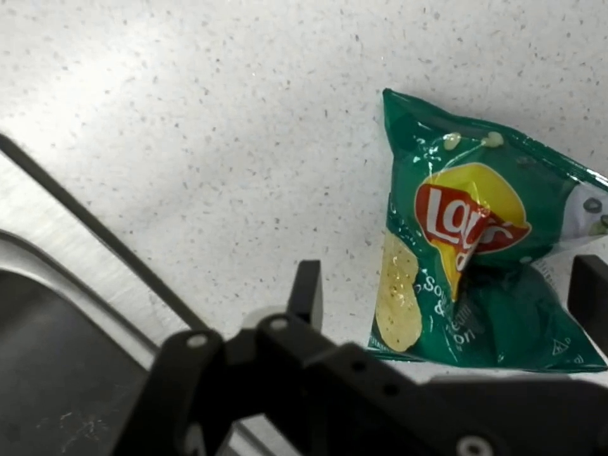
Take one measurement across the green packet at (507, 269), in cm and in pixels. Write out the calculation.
Real span ~ 11.0 cm
Edges: (497, 367), (523, 134)
Apparent span = sqrt((523 - 497)**2 + (367 - 134)**2) = 234 px
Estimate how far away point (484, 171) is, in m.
0.192
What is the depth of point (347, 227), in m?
0.262
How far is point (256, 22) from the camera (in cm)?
22.6
